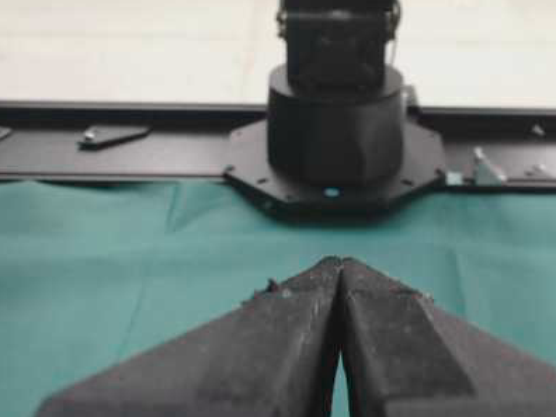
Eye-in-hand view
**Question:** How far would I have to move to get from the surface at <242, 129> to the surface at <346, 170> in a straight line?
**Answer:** 14.0 centimetres

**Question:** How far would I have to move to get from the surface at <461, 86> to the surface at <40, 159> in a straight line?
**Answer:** 211.6 centimetres

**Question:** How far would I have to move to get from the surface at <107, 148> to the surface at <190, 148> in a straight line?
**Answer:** 7.0 centimetres

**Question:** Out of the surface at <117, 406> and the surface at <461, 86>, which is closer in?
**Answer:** the surface at <117, 406>

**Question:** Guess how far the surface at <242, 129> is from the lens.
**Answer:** 77.6 centimetres

